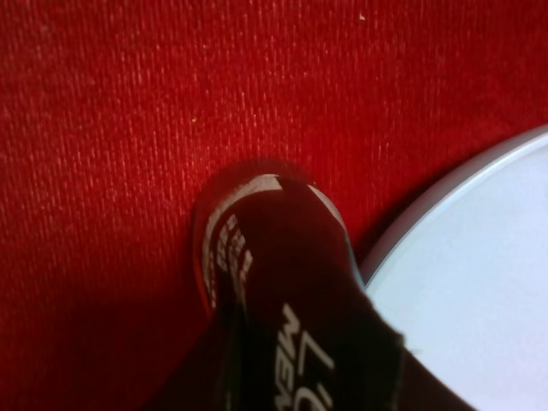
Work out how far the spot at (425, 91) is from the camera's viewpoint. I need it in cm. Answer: 18.2 cm
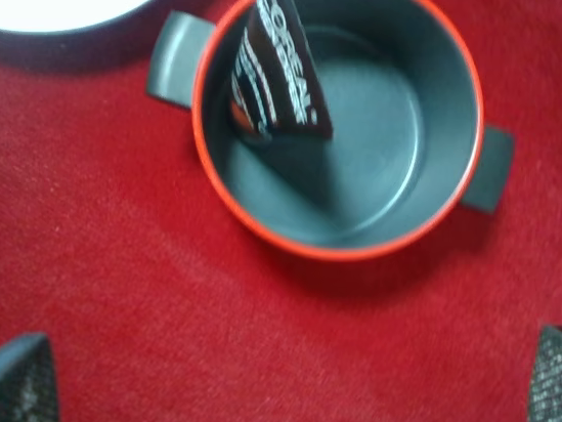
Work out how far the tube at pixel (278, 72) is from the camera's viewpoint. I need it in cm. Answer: 26.9 cm
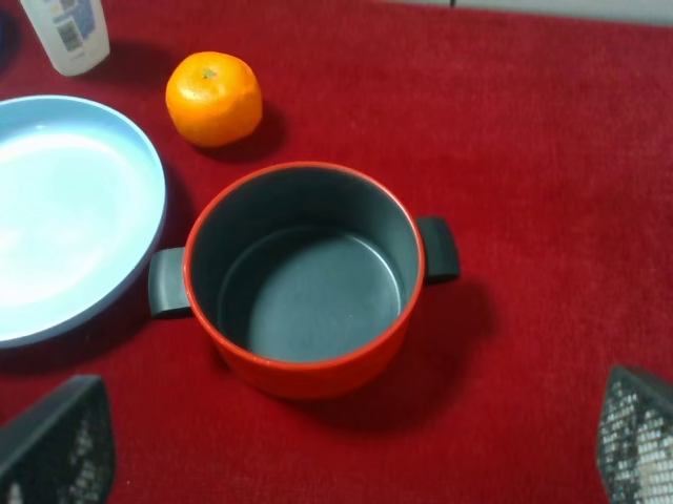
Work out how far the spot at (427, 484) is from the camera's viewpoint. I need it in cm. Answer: 38.3 cm
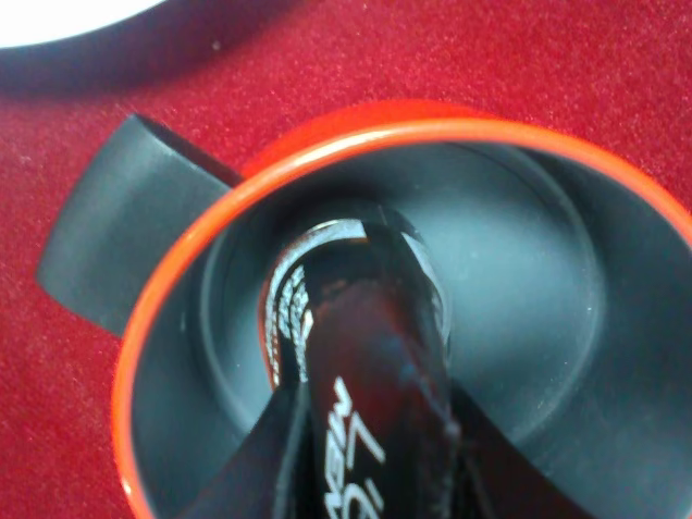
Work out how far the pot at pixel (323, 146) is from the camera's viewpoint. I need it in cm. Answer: 13.0 cm
